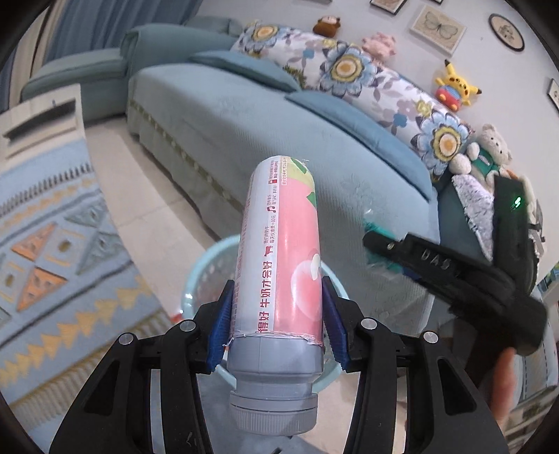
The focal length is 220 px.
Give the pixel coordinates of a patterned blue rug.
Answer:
(45,244)

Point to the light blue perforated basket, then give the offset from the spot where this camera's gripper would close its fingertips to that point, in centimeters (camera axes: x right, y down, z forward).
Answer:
(206,269), offset (-10.7, 2.2, 17.0)

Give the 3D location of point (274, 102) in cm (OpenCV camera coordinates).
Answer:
(-1.8, -44.0, 64.7)

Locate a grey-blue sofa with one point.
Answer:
[280, 115]

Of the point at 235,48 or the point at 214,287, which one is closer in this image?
the point at 214,287

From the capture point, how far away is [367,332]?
2.69 inches

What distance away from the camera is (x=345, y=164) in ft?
1.685

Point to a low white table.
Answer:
(38,118)

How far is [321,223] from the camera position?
47.1cm

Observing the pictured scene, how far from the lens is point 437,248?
0.105 metres

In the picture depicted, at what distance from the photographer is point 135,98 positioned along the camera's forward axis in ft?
2.451

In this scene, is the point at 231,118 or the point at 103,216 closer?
the point at 103,216

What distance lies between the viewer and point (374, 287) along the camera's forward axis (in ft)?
1.480

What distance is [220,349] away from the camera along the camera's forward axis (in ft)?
0.246

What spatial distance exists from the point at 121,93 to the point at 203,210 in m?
1.029

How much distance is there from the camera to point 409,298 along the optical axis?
0.406m

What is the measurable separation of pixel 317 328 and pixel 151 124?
0.999m

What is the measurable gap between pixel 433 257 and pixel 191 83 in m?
0.850

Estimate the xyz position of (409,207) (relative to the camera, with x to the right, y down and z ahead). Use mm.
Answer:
(354, -62, 509)

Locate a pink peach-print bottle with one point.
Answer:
(280, 258)

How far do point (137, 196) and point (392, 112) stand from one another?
1.090 meters

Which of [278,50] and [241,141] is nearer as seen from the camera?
[241,141]
